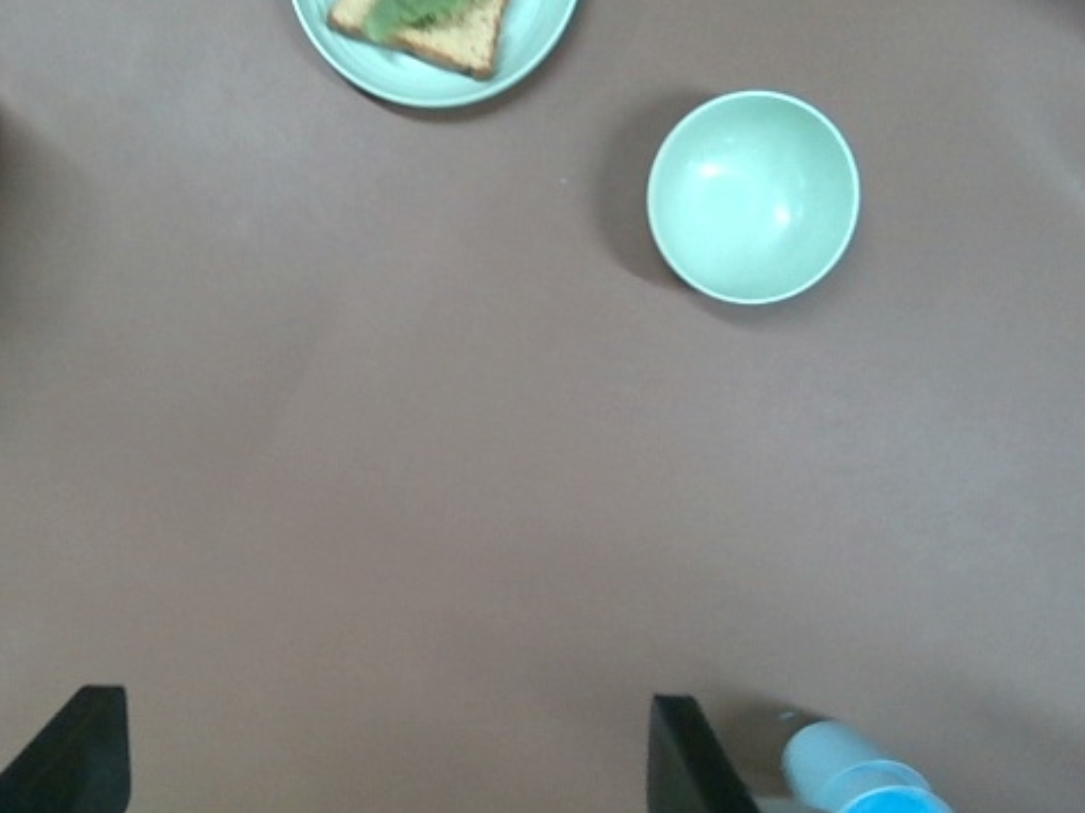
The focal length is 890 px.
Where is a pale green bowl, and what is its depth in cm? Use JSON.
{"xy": [754, 179], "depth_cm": 60.1}
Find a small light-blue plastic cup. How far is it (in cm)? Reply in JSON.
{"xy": [837, 773], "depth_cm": 57.7}
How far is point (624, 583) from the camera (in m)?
0.647
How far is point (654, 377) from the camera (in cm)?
63.1
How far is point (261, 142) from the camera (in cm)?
61.9
